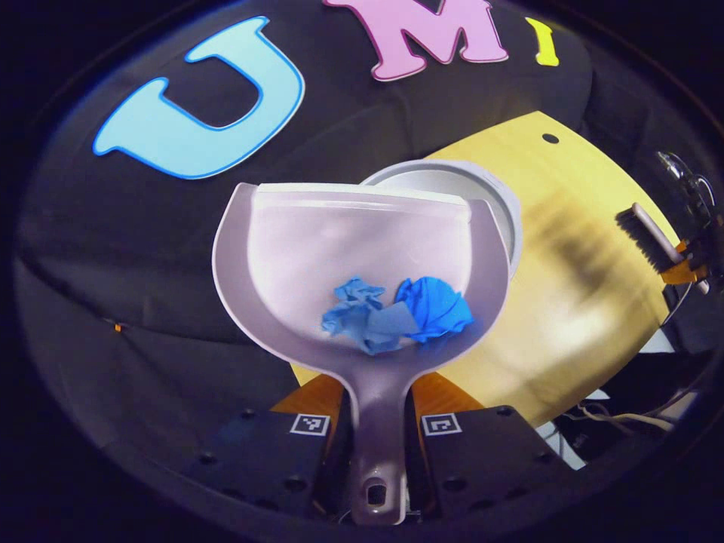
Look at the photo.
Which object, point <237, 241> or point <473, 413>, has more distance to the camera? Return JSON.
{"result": "point <237, 241>"}
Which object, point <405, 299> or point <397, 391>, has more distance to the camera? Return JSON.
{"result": "point <405, 299>"}
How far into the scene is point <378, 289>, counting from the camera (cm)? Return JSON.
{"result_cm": 15.3}
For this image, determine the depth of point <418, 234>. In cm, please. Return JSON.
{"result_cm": 16.3}
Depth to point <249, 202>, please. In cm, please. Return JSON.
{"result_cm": 15.7}
